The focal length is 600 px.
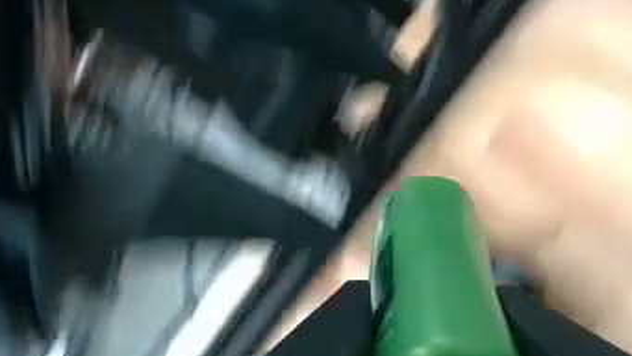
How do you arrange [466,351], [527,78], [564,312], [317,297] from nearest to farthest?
[466,351] → [564,312] → [527,78] → [317,297]

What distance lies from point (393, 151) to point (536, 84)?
15.6cm

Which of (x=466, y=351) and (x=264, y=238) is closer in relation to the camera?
(x=466, y=351)

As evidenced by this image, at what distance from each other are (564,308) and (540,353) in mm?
307

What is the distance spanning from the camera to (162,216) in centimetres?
17.4

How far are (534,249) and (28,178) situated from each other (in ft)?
1.056

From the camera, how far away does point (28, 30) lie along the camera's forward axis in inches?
5.80

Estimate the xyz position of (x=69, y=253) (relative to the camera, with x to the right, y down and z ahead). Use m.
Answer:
(-0.068, 0.021, 0.173)

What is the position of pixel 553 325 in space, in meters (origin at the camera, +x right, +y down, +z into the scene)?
(0.034, 0.021, 0.083)

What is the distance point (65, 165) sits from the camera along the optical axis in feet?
0.579

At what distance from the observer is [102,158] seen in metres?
0.177

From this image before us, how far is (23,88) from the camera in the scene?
156mm

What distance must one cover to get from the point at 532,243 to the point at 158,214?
0.298m

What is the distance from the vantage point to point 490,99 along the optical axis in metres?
0.514

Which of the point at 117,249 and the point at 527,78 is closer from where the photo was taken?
the point at 117,249

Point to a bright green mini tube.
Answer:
(427, 330)

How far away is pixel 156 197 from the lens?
176mm

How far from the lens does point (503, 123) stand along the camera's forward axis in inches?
19.04
